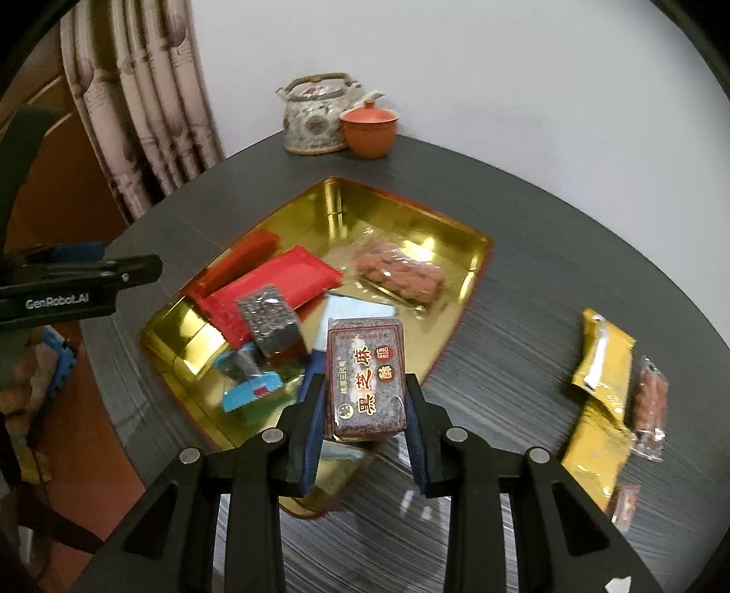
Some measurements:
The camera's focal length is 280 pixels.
Operator: Tell me how wide the dark speckled snack packet at (367, 377) is. Measure in millimetres. No need to be exact.
Robot: 30 mm.
Operator: Between the dark speckled snack packet at (367, 377) and the floral ceramic teapot, what's closest to the camera?
Robot: The dark speckled snack packet.
Operator: the depth at the orange lidded cup, in millimetres? No need to be exact.
Robot: 331 mm.
Operator: Is it the small grey speckled packet at (272, 326) or the gold tin tray that's farther from the camera?
Robot: The gold tin tray.
